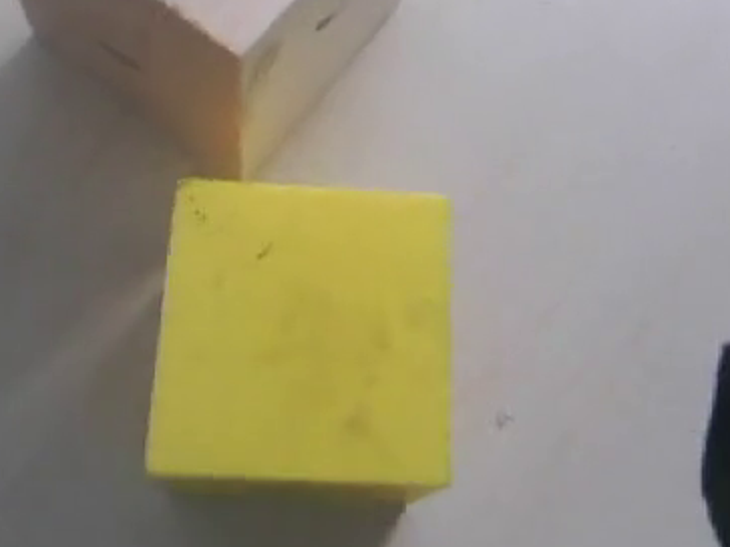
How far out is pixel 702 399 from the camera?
0.276 metres

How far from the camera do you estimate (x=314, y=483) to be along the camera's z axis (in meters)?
0.207

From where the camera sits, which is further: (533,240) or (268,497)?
(533,240)

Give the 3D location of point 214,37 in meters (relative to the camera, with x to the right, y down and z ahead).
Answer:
(-0.031, -0.049, 0.201)

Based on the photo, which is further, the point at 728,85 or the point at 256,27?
the point at 728,85

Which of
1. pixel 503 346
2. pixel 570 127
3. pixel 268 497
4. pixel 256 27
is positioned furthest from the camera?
pixel 570 127

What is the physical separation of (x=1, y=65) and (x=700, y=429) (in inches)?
8.61

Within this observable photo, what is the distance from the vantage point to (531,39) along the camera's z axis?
0.302 meters

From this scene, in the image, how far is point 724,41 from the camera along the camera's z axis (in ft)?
1.013

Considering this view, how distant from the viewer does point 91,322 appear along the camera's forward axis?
0.864 ft

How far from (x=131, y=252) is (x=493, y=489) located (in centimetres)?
11.3

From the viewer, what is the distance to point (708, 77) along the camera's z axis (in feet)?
0.999

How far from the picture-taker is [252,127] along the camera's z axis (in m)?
0.243

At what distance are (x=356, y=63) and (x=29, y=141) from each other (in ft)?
0.321

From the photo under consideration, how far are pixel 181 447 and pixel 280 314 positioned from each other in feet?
0.105

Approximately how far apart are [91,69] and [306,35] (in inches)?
2.98

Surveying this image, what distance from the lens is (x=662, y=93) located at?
30.1cm

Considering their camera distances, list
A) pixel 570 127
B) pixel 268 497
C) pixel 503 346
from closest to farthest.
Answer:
pixel 268 497, pixel 503 346, pixel 570 127

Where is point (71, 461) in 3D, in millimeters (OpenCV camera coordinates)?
(-73, 46, 254)

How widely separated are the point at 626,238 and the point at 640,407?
0.154 feet

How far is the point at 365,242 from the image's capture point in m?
0.212

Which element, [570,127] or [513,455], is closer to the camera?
[513,455]

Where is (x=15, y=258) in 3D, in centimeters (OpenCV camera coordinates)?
(-9.4, -0.4, 26.6)
